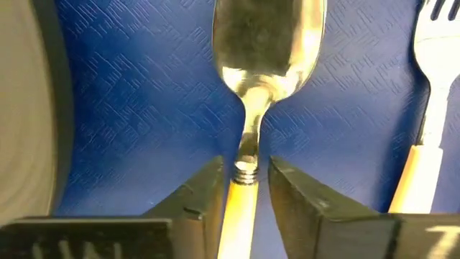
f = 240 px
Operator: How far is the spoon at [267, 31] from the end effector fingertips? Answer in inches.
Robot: around 2.3 in
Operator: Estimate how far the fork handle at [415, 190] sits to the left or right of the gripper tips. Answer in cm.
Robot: right 7.2 cm
